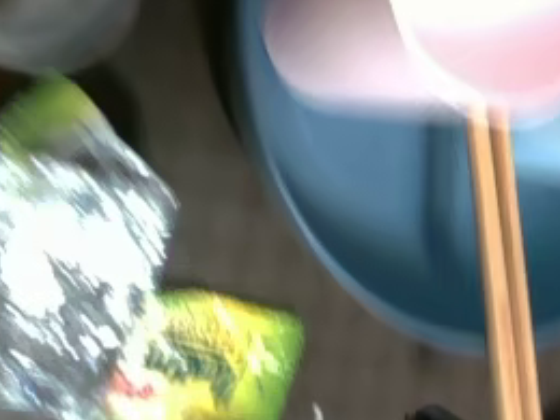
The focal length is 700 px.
1. Tell me the distance between pixel 188,119 and pixel 313,332. I need it in cm. Reply in plain English.
A straight line from pixel 188,119 to pixel 313,332 would be 9.4 cm long.
2. Could you estimate how far pixel 313,332 is from the camera (cm)? Reply in plain English.
Relative to the camera, pixel 313,332 sits at a depth of 27.0 cm.
3. Does pixel 421,373 sit beyond the 70 cm mark from the camera?
no
4. Is pixel 100,138 nearer to the point the photo was taken from than pixel 188,119?
yes
